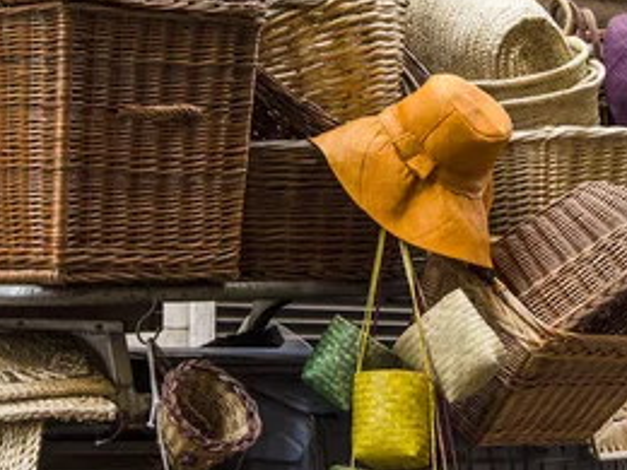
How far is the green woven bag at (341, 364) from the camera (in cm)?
372.1
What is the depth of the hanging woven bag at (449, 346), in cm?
363.1
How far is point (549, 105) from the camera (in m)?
4.250
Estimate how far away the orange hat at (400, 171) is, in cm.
366.6
